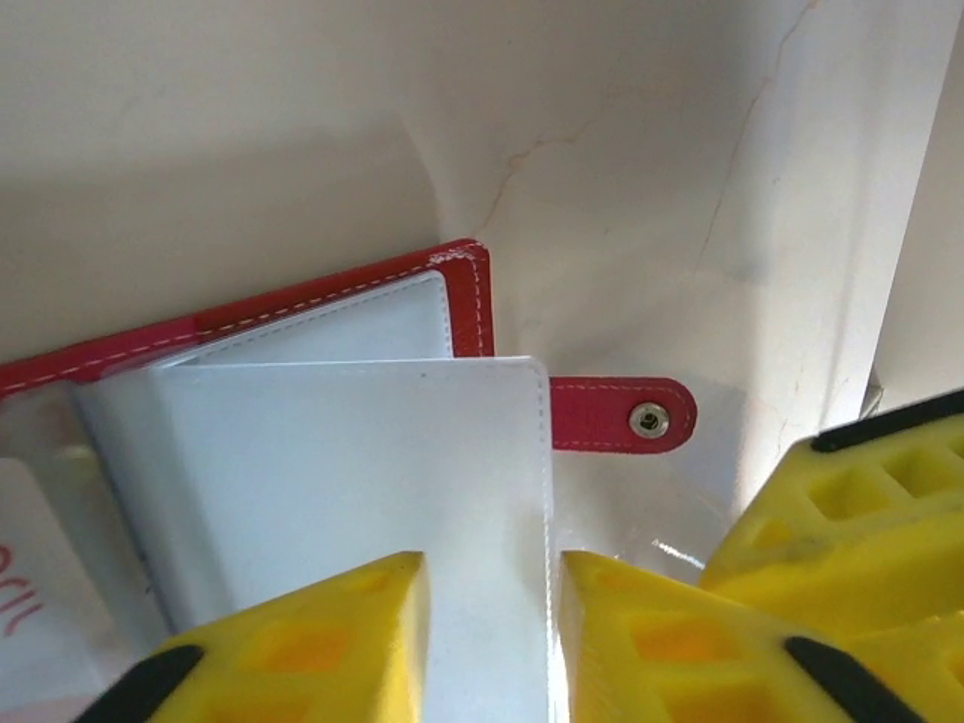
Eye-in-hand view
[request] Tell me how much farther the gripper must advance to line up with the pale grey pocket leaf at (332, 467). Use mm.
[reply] 6 mm
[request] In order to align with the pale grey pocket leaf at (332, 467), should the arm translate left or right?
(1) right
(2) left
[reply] (2) left
